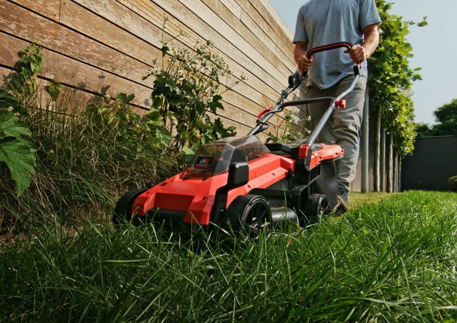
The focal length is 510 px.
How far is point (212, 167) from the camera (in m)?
1.99
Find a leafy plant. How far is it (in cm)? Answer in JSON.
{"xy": [188, 95], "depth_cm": 285.0}
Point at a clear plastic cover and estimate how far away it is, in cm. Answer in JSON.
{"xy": [223, 156], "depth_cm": 201.3}
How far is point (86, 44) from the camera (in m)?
2.57
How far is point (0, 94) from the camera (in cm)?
207.3
